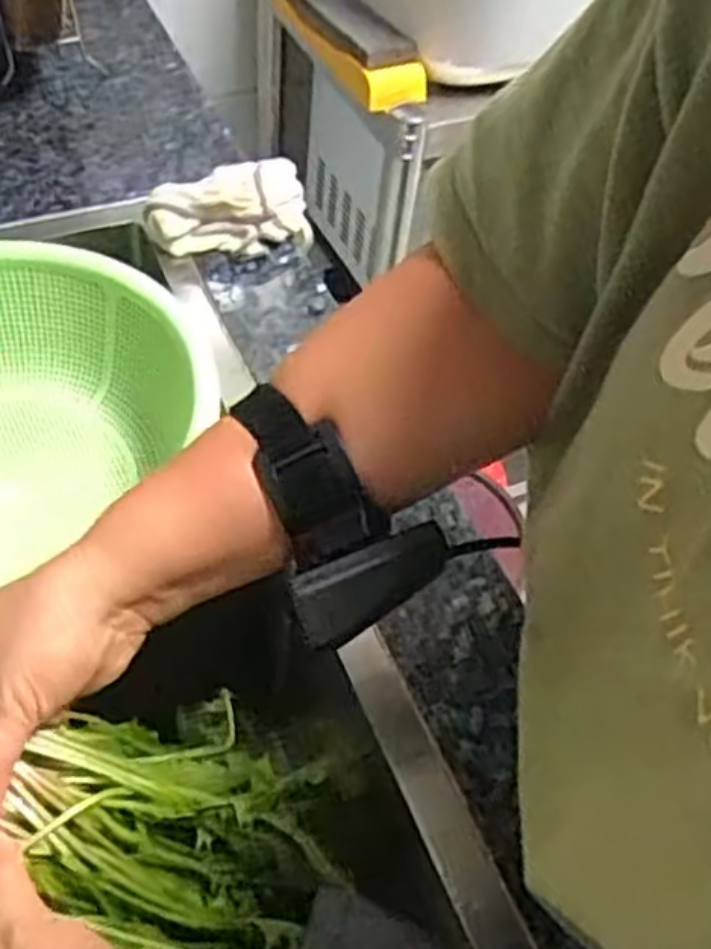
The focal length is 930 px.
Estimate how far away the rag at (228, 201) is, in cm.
72.3
